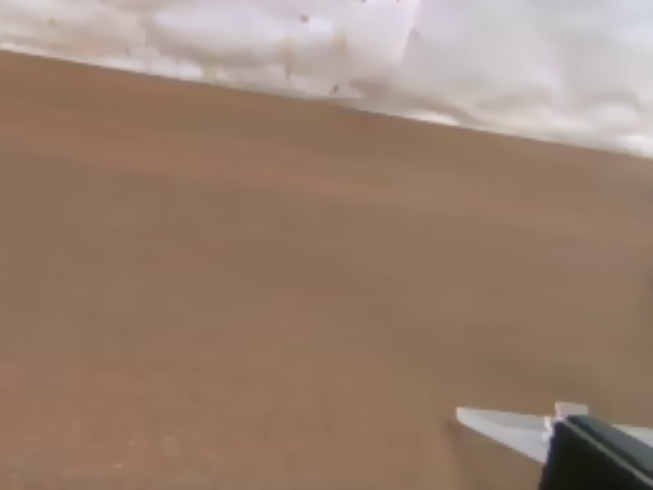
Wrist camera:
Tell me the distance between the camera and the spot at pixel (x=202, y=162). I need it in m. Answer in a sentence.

The camera is separated from the spot at pixel (x=202, y=162) by 0.515 m.

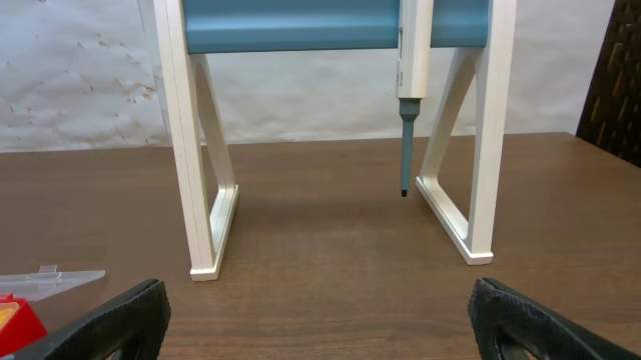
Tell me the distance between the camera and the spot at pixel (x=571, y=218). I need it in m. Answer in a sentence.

The camera is separated from the spot at pixel (x=571, y=218) by 0.404 m.

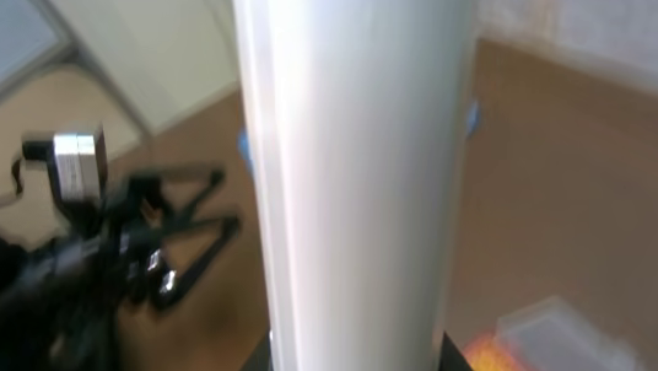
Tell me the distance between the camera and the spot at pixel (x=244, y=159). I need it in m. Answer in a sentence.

The camera is separated from the spot at pixel (x=244, y=159) by 0.703 m.

